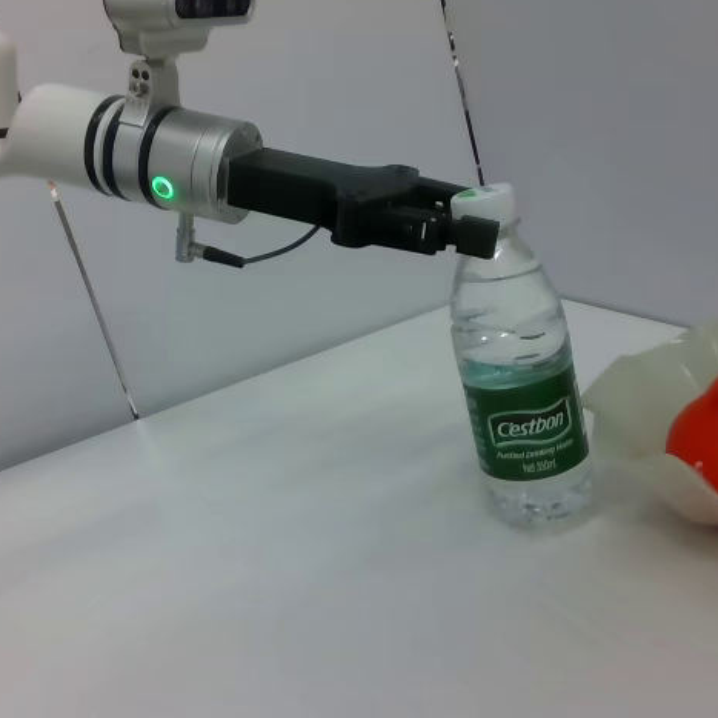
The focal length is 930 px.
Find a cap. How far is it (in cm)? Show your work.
Pixel: (492, 202)
Opposite edges: (451, 203), (515, 203)
Apparent span = 515 − 451 = 64 px
Actual span ≈ 3.2 cm
Depth = focal length × actual span ÷ apparent span = 930 × 3.2 ÷ 64 = 46.5 cm
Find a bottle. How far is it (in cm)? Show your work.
Pixel: (512, 348)
Opposite edges: (481, 187), (548, 522)
Apparent span = √((548 − 481)² + (522 − 187)²) = 342 px
Actual span ≈ 18.3 cm
Depth = focal length × actual span ÷ apparent span = 930 × 18.3 ÷ 342 = 49.8 cm
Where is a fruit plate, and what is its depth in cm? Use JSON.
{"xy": [646, 388], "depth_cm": 55.0}
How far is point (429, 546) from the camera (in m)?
0.532
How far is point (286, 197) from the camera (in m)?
0.485
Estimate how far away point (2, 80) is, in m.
0.517
